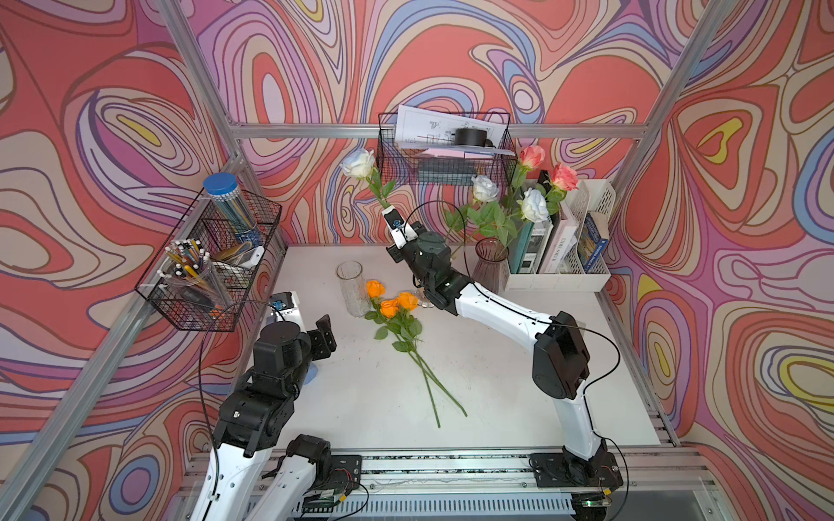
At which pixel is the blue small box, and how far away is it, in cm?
(591, 246), 103.0 cm
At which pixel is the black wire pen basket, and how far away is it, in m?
(211, 270), 0.669 m
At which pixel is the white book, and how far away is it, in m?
(565, 233), 0.916 m
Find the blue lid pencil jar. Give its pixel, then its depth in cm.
(223, 187), 70.3 cm
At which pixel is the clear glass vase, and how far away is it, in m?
(353, 285), 0.906 m
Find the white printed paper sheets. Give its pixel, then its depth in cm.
(414, 126), 86.5 cm
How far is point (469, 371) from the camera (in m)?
0.914
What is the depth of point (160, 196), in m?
0.686
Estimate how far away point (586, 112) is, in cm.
90.1
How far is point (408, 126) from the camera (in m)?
0.864
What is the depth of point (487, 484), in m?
0.740
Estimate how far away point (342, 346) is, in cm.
97.2
